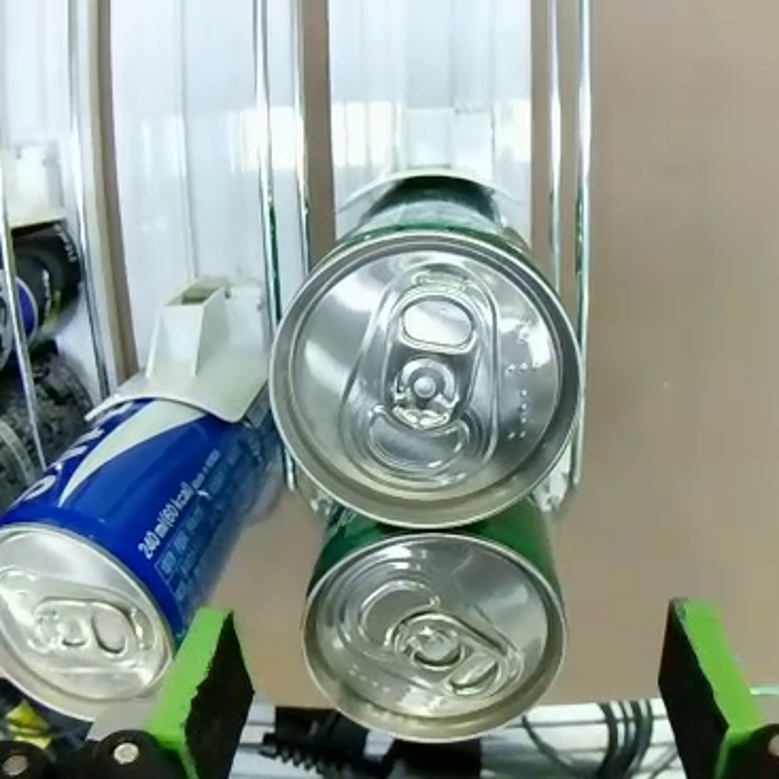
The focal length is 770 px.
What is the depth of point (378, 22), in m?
0.23
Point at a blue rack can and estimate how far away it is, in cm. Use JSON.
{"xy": [92, 576], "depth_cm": 13.6}
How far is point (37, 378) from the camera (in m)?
0.23
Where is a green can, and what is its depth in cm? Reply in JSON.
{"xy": [431, 629], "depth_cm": 13.9}
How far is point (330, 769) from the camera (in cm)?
47.8
